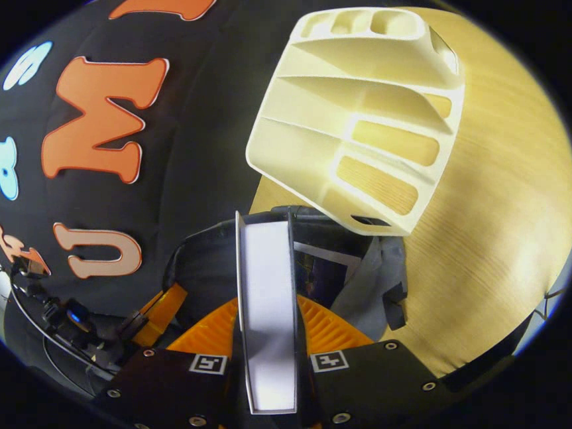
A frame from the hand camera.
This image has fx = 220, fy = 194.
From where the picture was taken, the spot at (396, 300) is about 26.7 cm away.
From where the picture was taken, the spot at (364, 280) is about 29.3 cm away.
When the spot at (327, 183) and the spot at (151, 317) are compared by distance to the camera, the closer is the spot at (151, 317).
